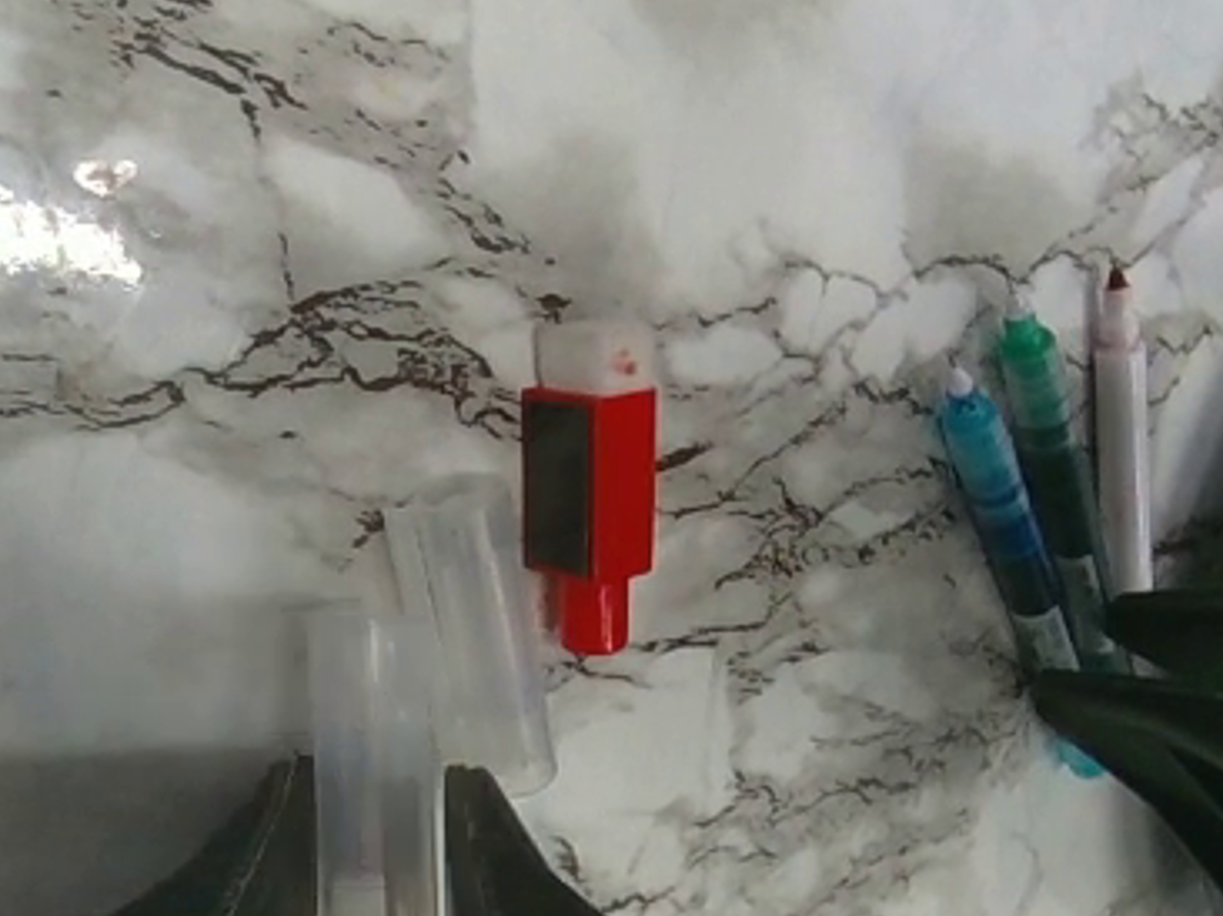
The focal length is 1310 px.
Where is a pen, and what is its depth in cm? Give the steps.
Location: (1121, 362)
Edges: (1116, 269), (1129, 589)
Size in pixels = √((1129 − 1116)² + (589 − 269)²) = 320 px
True size ≈ 6.5 cm
Depth = focal length × true size ÷ size in pixels = 1310 × 6.5 ÷ 320 = 26.6 cm
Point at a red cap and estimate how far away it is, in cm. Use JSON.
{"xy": [586, 606], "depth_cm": 16.5}
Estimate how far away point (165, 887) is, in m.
0.105
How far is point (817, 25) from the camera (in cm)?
17.9
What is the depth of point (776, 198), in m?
0.182
